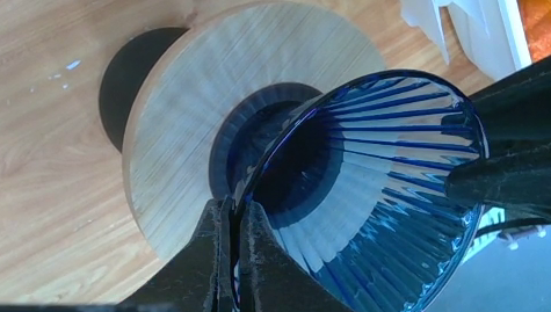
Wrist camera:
Figure out whether the point at (201, 240) or the point at (393, 118) is nearer the camera. -> the point at (201, 240)
If I'm looking through this camera, how far away is the point at (152, 46)? -> 28.9 cm
Which of the point at (383, 100) and the point at (477, 290) is the camera farther from? -> the point at (477, 290)
Need the farther of the point at (14, 13) and the point at (162, 161) from the camera. -> the point at (14, 13)
How far is the point at (201, 240) located from the point at (14, 13)? -> 21.8 cm
